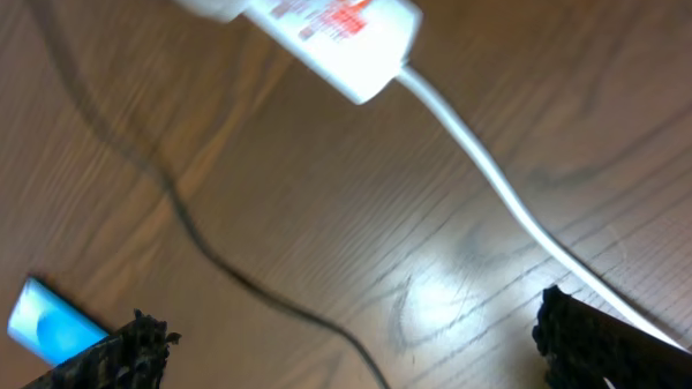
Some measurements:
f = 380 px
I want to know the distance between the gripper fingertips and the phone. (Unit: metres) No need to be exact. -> ~0.39 m
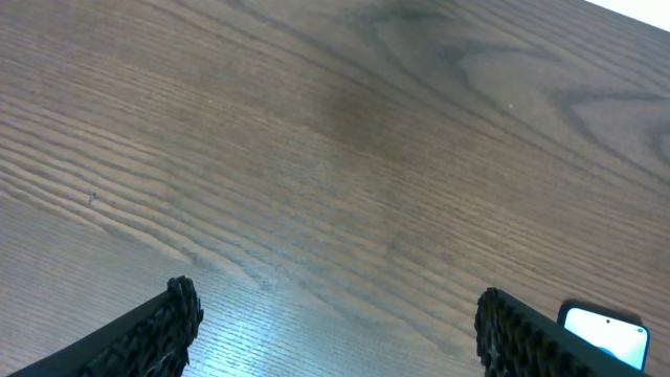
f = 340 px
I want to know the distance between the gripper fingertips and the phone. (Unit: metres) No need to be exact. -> ~0.31 m
